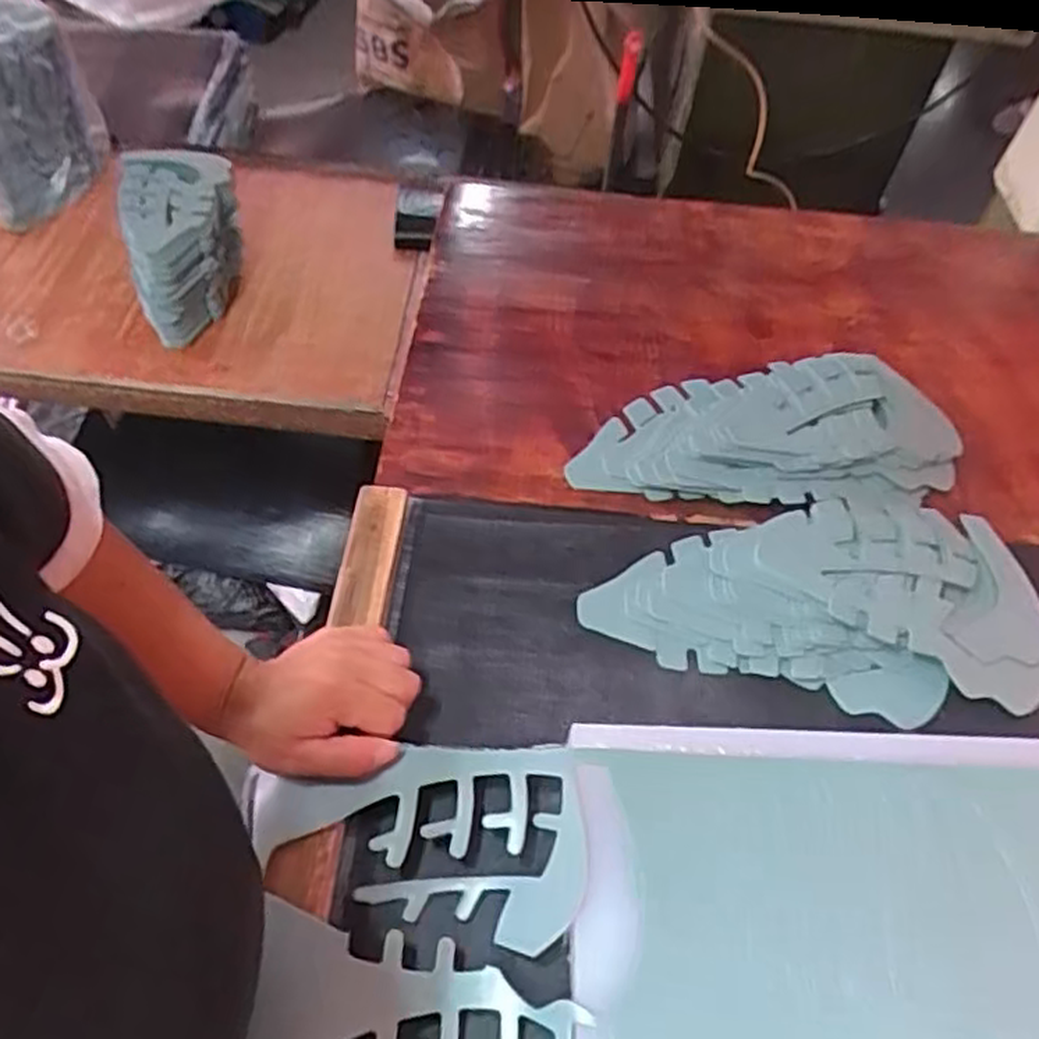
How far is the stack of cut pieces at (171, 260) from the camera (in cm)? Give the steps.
Edges: (156, 149), (182, 348)
True span ≈ 23.4 cm
Span in pixels = sqrt((182 - 156)^2 + (348 - 149)^2) = 201 px
Focal length ≈ 830 px
Distance from the camera = focal length * true span / span in pixels = 830 * 23.4 / 201 = 96.6 cm
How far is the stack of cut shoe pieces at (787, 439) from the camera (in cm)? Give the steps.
Edges: (565, 466), (963, 449)
True span ≈ 30.8 cm
Span in pixels = sqrt((963 - 565)^2 + (466 - 449)^2) = 398 px
Distance from the camera = focal length * true span / span in pixels = 830 * 30.8 / 398 = 64.2 cm
